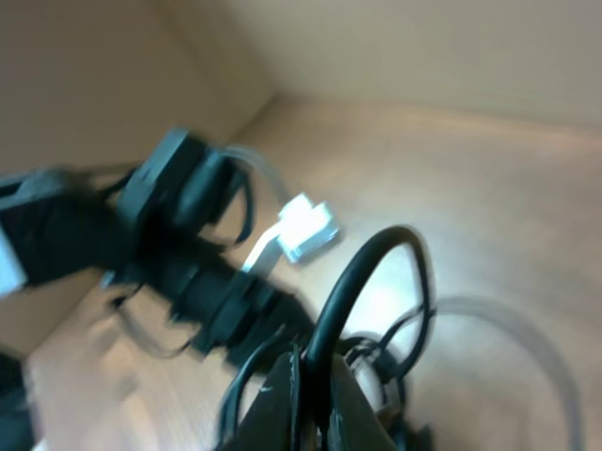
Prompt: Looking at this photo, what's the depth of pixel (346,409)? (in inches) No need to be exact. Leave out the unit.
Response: 3

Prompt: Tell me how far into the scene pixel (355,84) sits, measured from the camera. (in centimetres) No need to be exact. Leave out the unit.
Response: 74

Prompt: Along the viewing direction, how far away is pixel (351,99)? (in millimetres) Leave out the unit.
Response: 782

